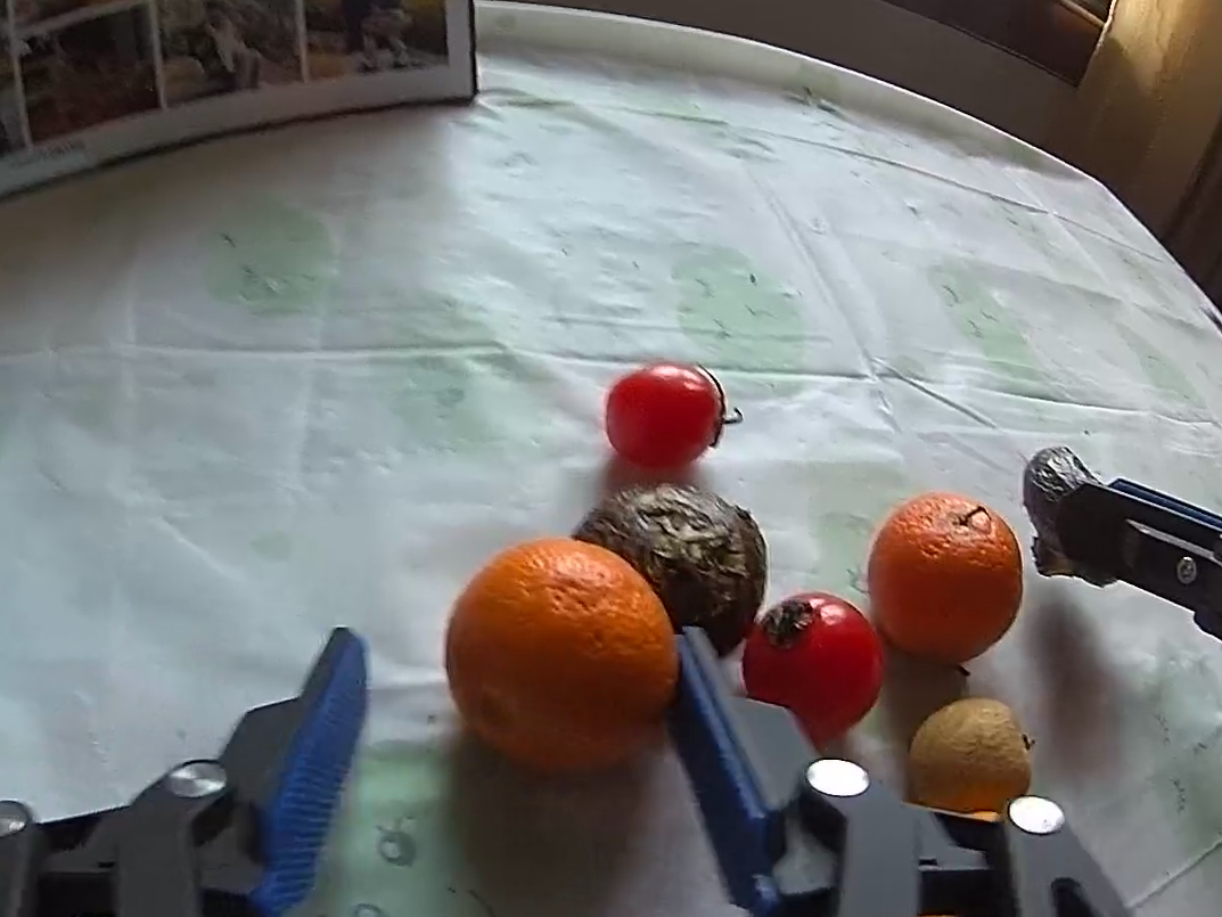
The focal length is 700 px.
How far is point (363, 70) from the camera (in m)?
0.28
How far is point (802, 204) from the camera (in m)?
0.27
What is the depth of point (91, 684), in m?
0.12
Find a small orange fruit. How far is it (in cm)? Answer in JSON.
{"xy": [559, 661], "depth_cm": 10.0}
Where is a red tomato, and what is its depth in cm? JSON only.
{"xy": [812, 656], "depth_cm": 11.5}
